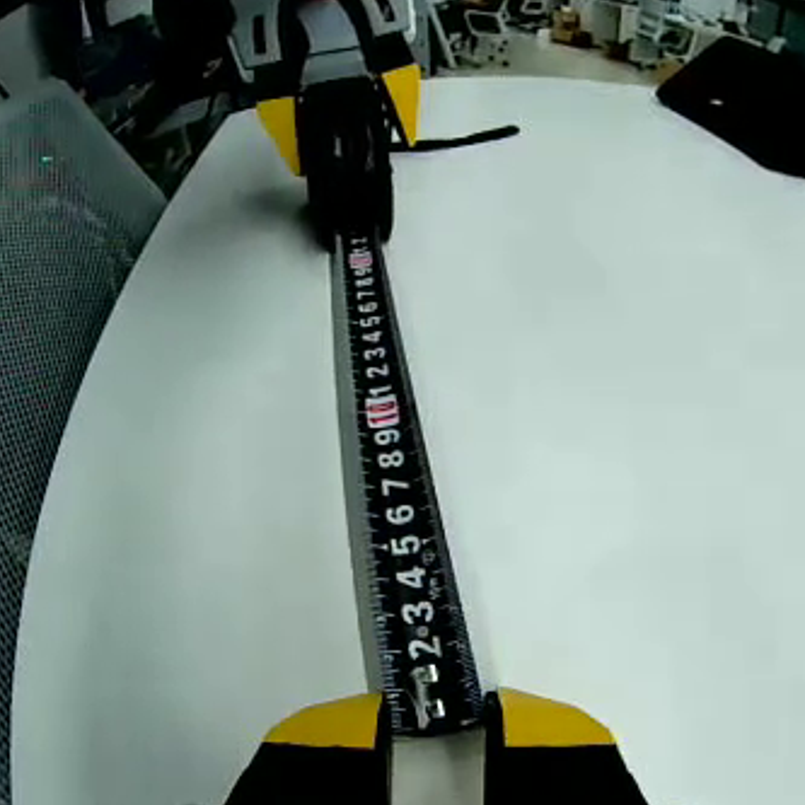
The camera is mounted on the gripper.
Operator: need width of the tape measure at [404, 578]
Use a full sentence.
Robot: To fit around the tape measure at [404, 578], the fingers should spread 2.6 centimeters.
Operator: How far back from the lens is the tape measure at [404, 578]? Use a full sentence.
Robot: The camera's distance to the tape measure at [404, 578] comes out to 13.7 centimeters.
